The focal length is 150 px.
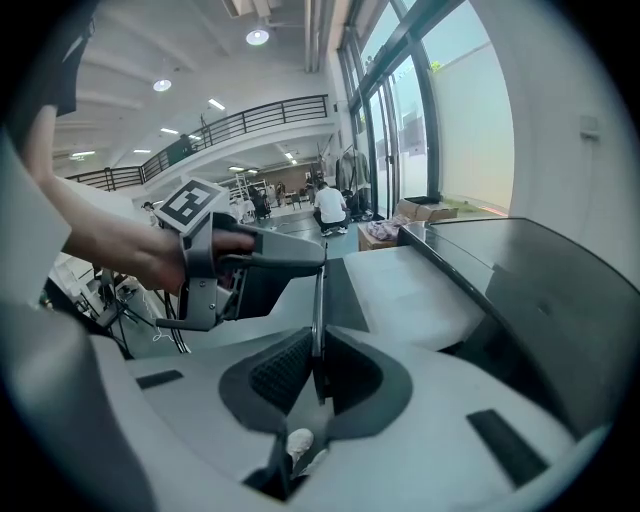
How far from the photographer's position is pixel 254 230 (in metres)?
0.140

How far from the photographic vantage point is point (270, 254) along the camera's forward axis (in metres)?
0.136

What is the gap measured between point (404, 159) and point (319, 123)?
3318mm

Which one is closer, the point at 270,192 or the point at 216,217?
the point at 216,217

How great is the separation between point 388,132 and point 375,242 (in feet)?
6.253

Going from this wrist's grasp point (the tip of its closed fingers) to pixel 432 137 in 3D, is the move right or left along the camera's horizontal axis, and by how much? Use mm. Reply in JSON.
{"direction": "right", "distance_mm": 1117}

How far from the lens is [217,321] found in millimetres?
122

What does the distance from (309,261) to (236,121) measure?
5.908 m

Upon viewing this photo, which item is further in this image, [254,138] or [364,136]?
[254,138]

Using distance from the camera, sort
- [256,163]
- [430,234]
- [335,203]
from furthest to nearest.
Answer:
[256,163], [335,203], [430,234]

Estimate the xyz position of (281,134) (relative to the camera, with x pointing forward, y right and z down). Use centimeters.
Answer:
(364.7, -108.9, -344.2)

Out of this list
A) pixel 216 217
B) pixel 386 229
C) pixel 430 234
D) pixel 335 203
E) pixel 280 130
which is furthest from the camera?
pixel 280 130

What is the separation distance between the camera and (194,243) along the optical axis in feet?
0.379

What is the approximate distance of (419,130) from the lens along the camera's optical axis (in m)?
1.190

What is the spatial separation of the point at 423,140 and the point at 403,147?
16.57 inches

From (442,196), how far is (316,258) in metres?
1.738

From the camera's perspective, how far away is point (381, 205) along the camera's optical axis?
103.75 inches

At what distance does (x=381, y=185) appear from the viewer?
8.142 feet

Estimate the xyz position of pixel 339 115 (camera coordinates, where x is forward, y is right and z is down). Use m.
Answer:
(2.861, 0.491, -3.306)

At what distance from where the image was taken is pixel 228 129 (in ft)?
11.608

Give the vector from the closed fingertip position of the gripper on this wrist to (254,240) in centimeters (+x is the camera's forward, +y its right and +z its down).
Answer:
(3.2, -5.5, -6.5)

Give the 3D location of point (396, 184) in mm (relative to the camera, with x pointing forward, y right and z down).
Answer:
(1922, 1113, -987)

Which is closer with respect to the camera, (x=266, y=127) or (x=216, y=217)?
(x=216, y=217)

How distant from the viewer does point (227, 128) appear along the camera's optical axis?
3.502 m

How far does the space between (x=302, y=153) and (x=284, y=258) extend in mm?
5603

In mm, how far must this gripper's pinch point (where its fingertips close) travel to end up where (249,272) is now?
106
